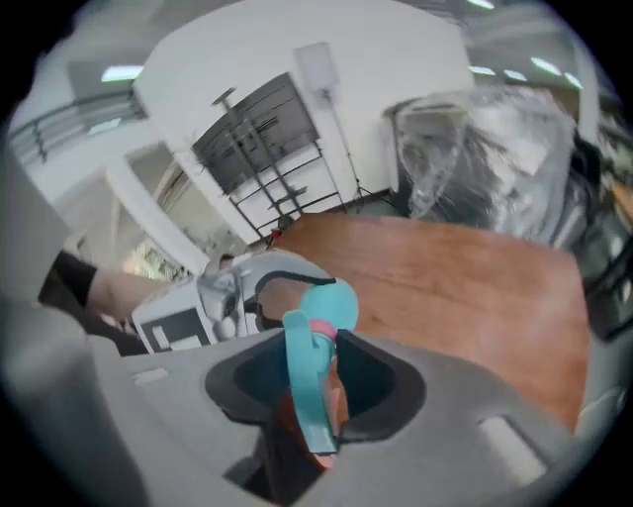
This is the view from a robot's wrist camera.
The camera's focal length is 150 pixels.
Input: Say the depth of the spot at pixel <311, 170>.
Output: Seen from the camera, the spot at pixel <311, 170> lies at a depth of 146 cm.
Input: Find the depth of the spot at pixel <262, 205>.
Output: The spot at pixel <262, 205> has a depth from the camera of 174 cm.
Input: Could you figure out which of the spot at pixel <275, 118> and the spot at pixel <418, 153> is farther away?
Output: Out of the spot at pixel <275, 118> and the spot at pixel <418, 153>, the one further from the camera is the spot at pixel <275, 118>.
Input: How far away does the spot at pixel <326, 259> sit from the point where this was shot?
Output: The scene depth at the spot at pixel <326, 259> is 43 cm.
